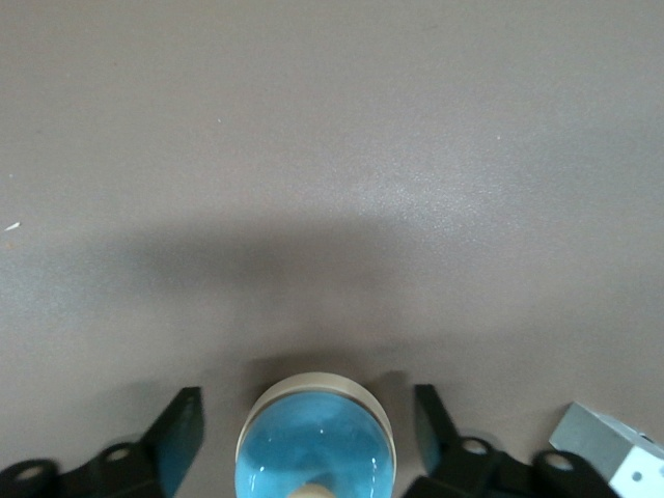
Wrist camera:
Input: Range to the spot at pixel [116, 429]?
Output: 16.9 centimetres
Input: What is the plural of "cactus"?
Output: Cacti or cactuses
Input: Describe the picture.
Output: A shiny light blue round object with a pale rim sits between two black gripper fingers on a plain greyish surface, with part of a silvery block at the lower right.
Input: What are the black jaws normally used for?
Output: Gripping and holding objects
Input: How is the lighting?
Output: The lighting is soft and somewhat dim, with a faint glare and blurry shadows on the surface.
